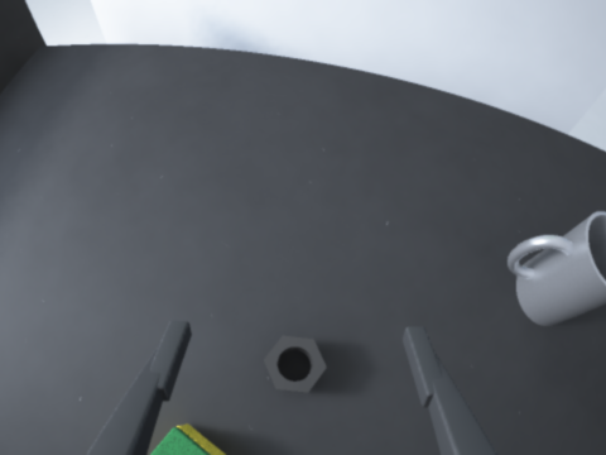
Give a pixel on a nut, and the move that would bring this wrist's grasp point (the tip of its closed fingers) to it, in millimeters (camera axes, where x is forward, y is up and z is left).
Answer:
(301,344), offset (106, -40, -1)

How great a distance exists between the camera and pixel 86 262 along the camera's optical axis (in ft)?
0.925

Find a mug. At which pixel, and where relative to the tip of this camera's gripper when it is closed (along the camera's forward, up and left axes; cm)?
[575,271], offset (7.4, 1.0, -20.4)

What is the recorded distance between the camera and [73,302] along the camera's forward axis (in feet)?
0.869

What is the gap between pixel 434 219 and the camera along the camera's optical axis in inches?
12.48

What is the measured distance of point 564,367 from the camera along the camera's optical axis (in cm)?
25.6

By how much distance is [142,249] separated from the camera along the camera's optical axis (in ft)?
0.954

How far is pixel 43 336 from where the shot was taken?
0.816 feet

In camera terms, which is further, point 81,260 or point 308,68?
point 308,68

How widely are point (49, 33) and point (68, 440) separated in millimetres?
2460

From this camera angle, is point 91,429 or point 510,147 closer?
point 91,429

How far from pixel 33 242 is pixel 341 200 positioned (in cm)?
30.6

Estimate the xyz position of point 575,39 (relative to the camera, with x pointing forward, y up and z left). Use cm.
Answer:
(40.2, 30.0, -43.3)

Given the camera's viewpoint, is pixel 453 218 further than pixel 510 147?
No

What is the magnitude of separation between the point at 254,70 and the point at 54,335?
1.153 ft

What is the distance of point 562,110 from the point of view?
20.91 inches

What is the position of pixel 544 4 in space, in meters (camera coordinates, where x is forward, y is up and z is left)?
(0.376, 0.331, -0.358)

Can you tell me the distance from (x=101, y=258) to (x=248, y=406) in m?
0.179

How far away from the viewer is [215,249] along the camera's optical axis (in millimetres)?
294
